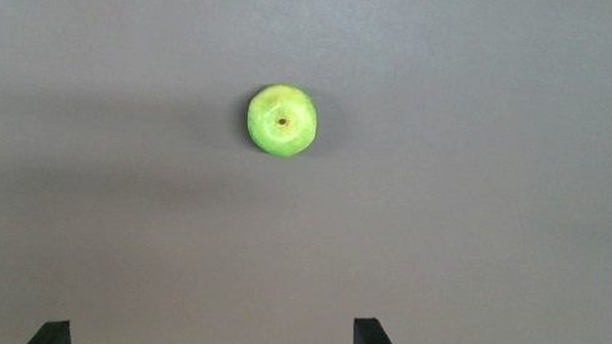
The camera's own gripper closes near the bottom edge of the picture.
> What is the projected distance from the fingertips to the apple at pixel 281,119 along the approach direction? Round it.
36 centimeters
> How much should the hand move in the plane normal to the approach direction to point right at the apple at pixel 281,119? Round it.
5 centimeters right, 6 centimeters up
